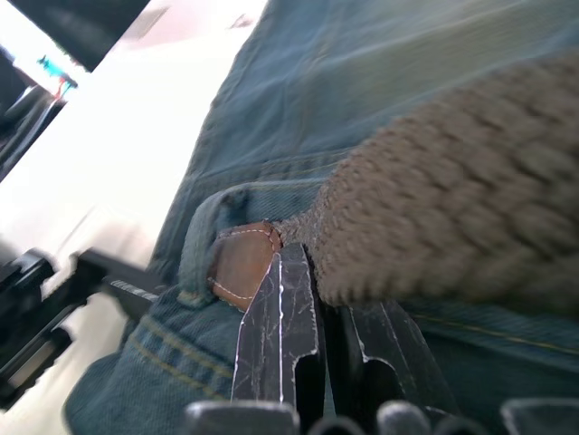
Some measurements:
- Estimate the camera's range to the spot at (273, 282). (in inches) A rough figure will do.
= 3
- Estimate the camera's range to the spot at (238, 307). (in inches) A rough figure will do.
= 5
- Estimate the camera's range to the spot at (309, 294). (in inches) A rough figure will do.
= 3
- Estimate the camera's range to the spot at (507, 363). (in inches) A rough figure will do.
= 3
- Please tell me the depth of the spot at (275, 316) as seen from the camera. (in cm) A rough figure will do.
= 7
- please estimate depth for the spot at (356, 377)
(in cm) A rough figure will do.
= 6
